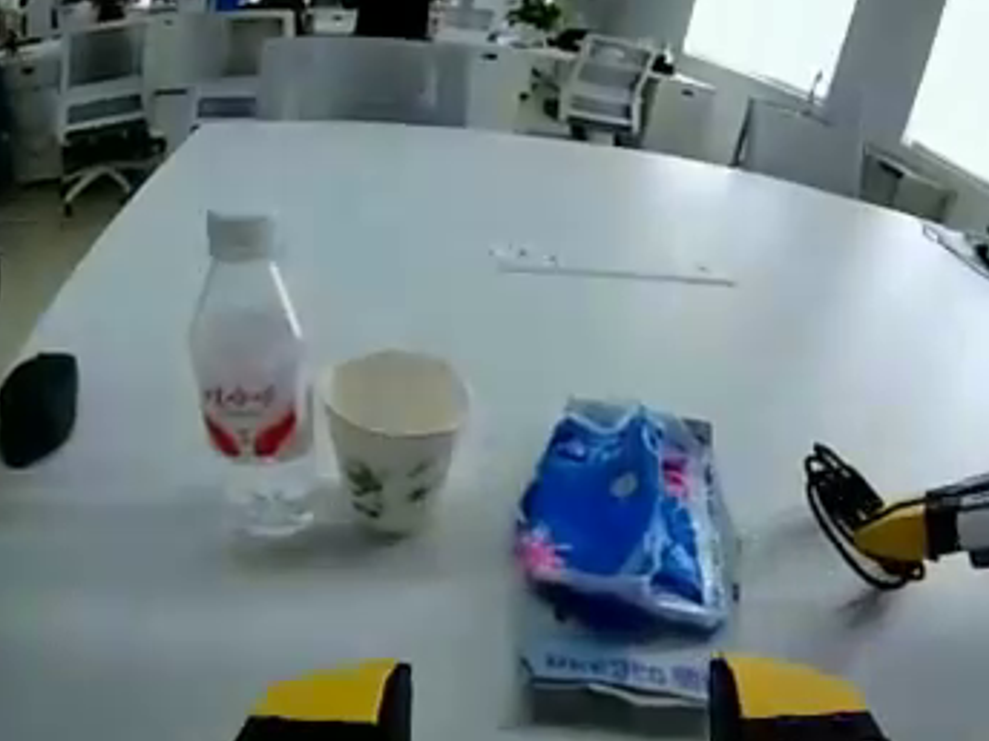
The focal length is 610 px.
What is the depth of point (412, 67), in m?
1.04
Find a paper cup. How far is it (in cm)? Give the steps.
Position in the image: (392, 403)
Edges: (385, 350), (423, 521)
Size in pixels = sqrt((423 - 385)^2 + (521 - 350)^2) = 175 px
Actual size ≈ 9.0 cm
Distance from the camera = focal length * actual size / size in pixels = 610 * 9.0 / 175 = 31.4 cm
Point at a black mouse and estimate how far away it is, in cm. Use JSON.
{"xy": [41, 397], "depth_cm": 28.3}
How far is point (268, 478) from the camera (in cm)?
26.1
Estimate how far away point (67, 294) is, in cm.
41.2
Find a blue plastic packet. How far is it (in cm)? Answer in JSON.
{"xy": [622, 518], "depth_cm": 31.9}
